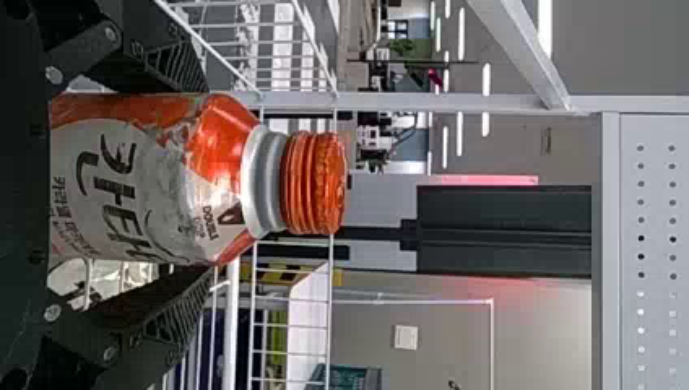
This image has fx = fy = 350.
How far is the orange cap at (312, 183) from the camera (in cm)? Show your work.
Physical size ≈ 3.6 cm
Edge pixels: (312, 132), (312, 233)
Apparent size = 233 − 132 = 101 px
Distance from the camera = focal length × physical size / apparent size = 350 × 3.6 / 101 = 12.5 cm
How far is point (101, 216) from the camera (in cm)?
11.2
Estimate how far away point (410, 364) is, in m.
1.892
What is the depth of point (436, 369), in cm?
186.3
